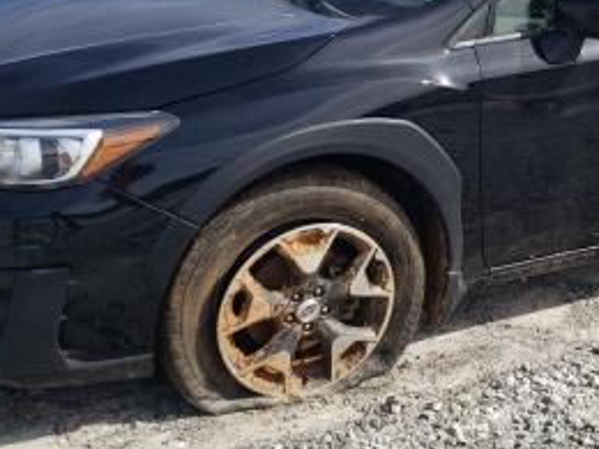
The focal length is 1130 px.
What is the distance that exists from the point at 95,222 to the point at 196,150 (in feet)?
1.06

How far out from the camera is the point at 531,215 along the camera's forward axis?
3634 mm

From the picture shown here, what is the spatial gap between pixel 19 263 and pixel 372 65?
111 cm

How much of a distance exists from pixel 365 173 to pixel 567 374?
3.29 ft

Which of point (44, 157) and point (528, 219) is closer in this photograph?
point (44, 157)

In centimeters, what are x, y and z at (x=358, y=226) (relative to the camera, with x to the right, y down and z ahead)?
(18, 1, 341)

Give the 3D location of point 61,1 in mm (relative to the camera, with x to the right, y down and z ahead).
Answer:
(-765, -727, 3752)

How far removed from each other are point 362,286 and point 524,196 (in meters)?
0.61

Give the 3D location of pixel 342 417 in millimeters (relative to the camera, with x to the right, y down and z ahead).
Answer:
(135, 592, 3508)

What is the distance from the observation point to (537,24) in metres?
3.48

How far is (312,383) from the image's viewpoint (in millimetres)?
3570

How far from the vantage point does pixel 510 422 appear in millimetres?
3467

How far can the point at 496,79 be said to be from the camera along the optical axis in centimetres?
342

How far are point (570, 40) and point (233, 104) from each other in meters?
1.11

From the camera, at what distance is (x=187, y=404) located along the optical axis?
3547 mm

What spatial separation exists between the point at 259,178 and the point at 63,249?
0.55m

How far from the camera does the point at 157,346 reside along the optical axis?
334 cm

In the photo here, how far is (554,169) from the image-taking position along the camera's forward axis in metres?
3.59

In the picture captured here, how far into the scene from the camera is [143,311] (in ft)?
10.6
